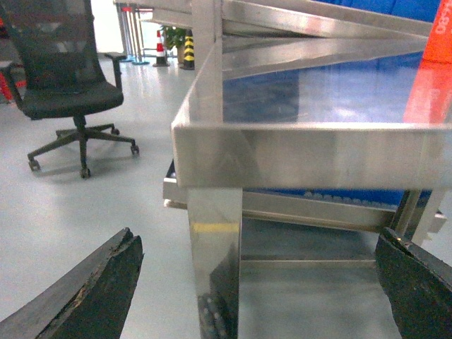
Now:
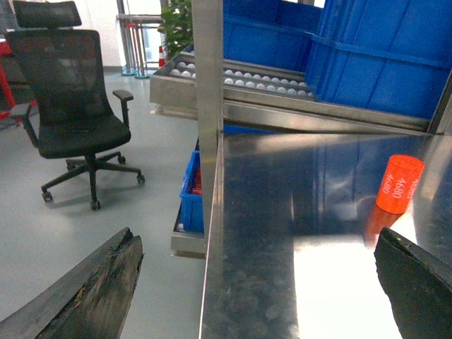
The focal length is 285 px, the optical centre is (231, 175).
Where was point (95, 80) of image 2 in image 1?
[86, 44]
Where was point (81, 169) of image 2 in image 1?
[71, 137]
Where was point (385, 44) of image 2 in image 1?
out of view
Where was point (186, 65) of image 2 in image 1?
out of view
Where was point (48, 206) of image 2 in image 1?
[35, 174]
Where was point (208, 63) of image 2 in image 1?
out of view
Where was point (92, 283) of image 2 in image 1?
on the gripper
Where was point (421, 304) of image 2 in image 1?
on the gripper
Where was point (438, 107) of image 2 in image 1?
out of view
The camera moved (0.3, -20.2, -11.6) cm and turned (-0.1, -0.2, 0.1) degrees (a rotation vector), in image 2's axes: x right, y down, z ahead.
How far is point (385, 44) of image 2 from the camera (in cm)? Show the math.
Same point in image 1: out of view, so can't triangulate
Depth ≈ 72.9 cm
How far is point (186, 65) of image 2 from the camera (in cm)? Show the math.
Same point in image 1: out of view, so can't triangulate
Depth ≈ 109.5 cm
